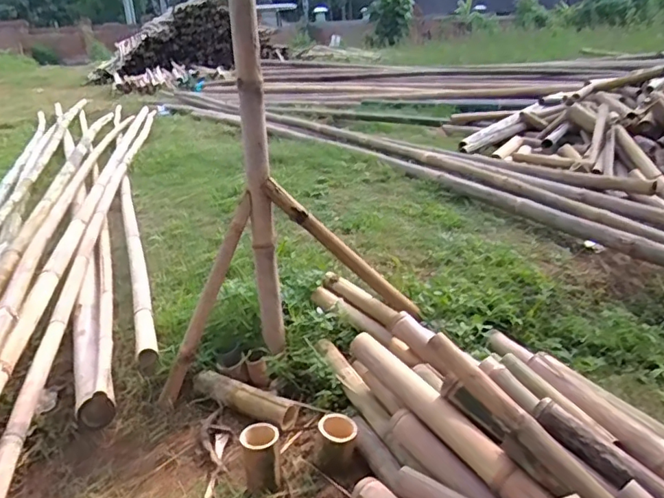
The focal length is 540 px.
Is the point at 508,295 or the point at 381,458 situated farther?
the point at 508,295

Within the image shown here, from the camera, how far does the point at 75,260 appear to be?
177.2cm

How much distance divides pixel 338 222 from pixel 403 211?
305 mm

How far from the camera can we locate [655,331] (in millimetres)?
1466

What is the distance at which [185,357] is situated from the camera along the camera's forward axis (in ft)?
4.346

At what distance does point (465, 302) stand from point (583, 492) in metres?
0.715

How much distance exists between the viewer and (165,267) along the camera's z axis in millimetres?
1850

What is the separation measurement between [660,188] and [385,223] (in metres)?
1.057

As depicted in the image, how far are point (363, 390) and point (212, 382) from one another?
0.382 meters

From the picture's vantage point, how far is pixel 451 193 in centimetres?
233.3

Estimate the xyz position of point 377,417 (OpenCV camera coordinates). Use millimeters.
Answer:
(104, 383, 1227)

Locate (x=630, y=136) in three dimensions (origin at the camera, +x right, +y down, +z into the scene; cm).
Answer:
(137.0, -51.7, 246.0)

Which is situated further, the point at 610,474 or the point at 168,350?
the point at 168,350

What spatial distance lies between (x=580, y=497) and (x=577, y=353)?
680 millimetres

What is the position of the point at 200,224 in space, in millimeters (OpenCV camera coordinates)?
(-530, -98, 2189)

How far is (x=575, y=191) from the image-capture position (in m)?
2.179

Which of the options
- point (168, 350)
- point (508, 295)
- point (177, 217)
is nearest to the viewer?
point (168, 350)

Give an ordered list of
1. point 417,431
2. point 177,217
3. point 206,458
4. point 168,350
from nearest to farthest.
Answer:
point 417,431, point 206,458, point 168,350, point 177,217

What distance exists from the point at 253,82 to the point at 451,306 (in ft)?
2.631

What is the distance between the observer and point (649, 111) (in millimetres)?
2418

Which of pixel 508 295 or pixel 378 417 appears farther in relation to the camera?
pixel 508 295

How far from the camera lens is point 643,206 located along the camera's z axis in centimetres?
197.6

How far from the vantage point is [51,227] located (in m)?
1.965
